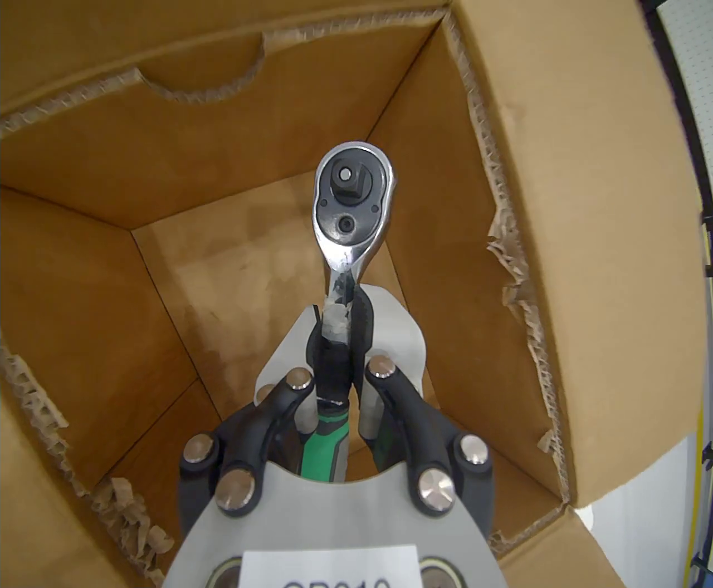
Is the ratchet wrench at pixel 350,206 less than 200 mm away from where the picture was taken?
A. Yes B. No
A
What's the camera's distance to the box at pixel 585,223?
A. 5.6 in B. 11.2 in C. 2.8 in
A
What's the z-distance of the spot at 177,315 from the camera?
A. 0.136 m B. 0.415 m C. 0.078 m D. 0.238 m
D
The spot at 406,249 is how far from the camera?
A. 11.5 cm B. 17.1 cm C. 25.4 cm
C
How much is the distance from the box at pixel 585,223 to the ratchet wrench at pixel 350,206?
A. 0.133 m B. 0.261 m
A
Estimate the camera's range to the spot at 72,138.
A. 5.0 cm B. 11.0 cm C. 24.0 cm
B
